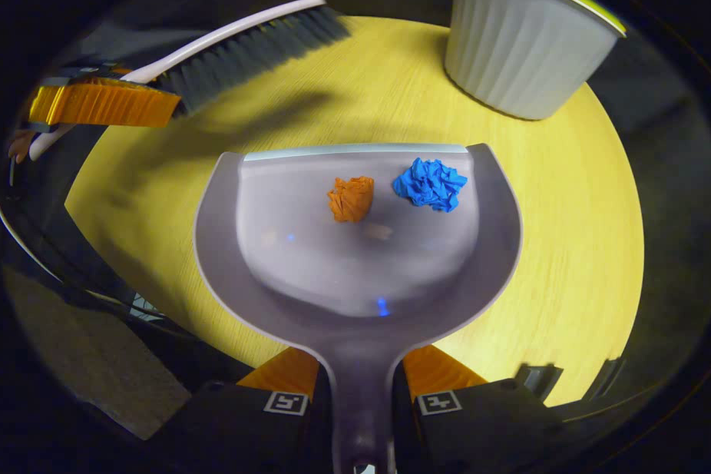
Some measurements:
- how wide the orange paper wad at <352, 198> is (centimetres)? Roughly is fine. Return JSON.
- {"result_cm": 3}
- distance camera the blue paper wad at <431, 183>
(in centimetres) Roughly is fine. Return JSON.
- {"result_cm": 17}
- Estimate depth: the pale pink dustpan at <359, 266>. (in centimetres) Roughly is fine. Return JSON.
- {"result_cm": 17}
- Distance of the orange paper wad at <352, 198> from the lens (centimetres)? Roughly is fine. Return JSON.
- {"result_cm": 18}
